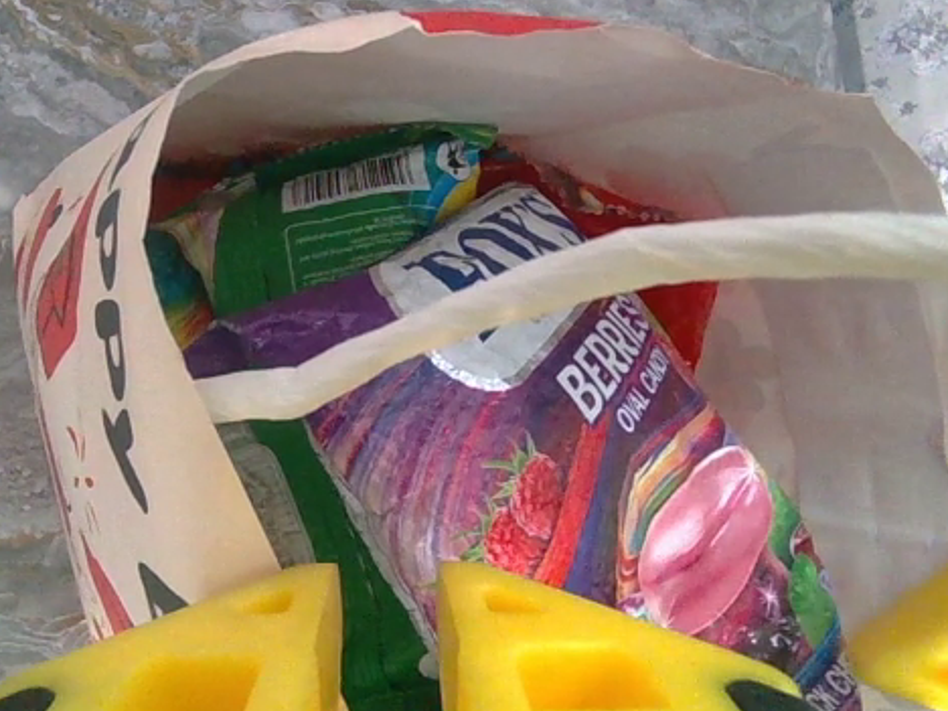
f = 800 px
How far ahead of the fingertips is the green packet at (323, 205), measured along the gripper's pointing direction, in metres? 0.113 m
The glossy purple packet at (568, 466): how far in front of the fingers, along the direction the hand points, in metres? 0.042 m
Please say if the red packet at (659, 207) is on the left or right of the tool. right
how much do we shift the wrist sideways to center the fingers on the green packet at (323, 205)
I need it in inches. left: 0.6 in
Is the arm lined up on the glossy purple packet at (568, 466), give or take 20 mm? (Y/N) N
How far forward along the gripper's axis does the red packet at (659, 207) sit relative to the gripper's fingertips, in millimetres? 143 mm
